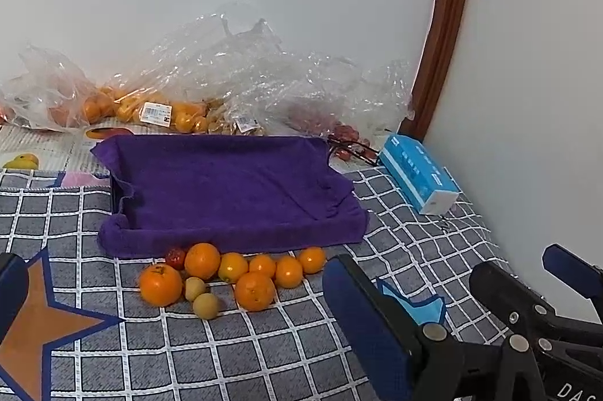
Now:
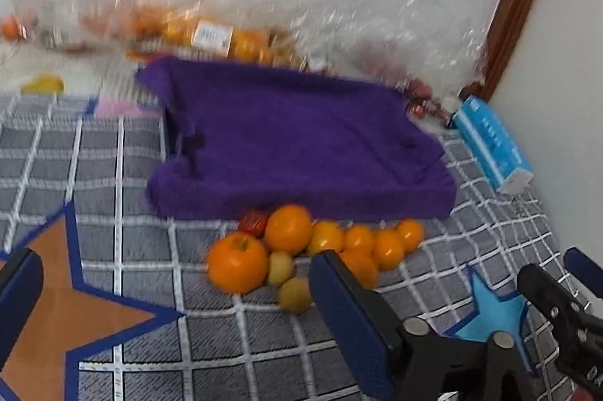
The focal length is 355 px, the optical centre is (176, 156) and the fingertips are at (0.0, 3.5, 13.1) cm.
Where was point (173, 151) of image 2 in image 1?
[117, 210]
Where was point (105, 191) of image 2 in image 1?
[70, 239]
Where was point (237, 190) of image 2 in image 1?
[161, 234]
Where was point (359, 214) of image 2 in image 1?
[268, 247]
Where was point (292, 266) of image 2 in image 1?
[203, 286]
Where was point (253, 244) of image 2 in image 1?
[169, 270]
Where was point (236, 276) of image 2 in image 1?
[157, 293]
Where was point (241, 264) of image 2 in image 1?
[160, 284]
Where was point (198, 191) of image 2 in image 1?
[132, 237]
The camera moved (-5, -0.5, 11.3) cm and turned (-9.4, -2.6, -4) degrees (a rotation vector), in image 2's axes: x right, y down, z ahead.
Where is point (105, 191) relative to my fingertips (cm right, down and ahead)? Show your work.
In image 1: (70, 239)
Lens distortion: too large to triangulate
Depth by eye ≈ 29.1 cm
Right of the camera ≈ -5.9 cm
Down from the camera ≈ 3.0 cm
From the fingertips = (right, down, depth) − fingertips = (-5.9, 3.0, 29.1) − (0.0, 3.5, 13.1) = (-5.9, -0.5, 16.0) cm
Is that point where the fingertips would close? no
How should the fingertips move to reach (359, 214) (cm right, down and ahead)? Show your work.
In image 1: (268, 247)
Lens distortion: too large to triangulate
Depth by eye ≈ 29.5 cm
Right of the camera ≈ 17.0 cm
Down from the camera ≈ 5.4 cm
From the fingertips = (right, down, depth) − fingertips = (17.0, 5.4, 29.5) − (0.0, 3.5, 13.1) = (17.0, 1.9, 16.4) cm
Is that point where the fingertips would close? no
